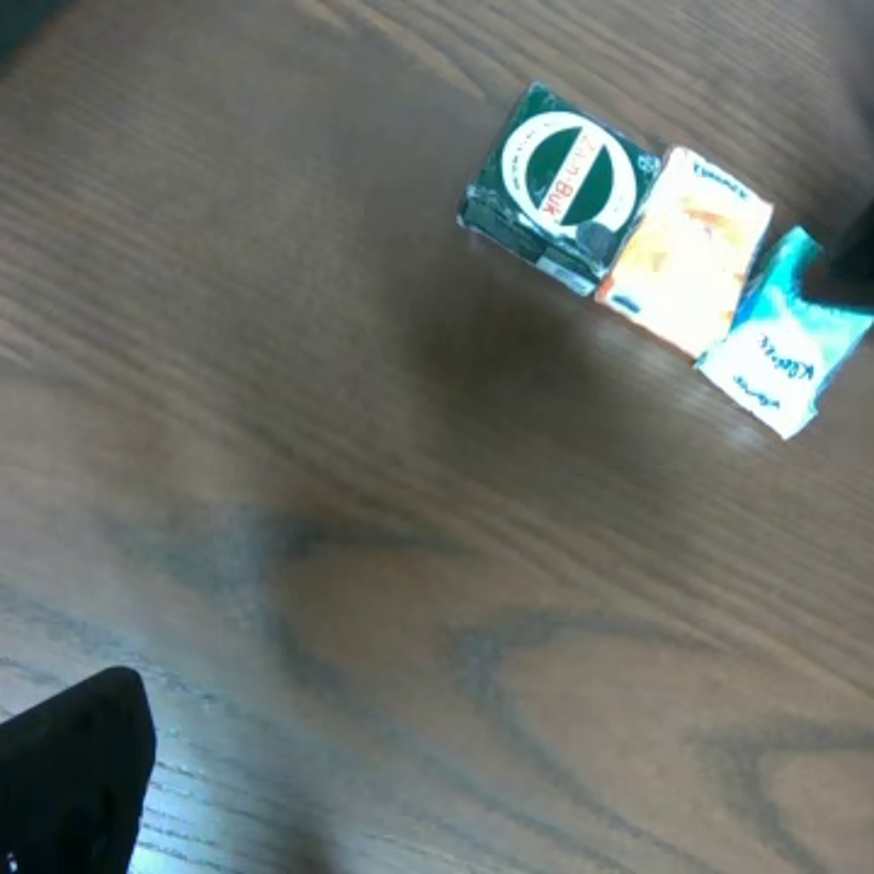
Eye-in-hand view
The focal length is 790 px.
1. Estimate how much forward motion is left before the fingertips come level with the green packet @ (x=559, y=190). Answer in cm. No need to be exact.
25
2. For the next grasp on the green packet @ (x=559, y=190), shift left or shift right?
right
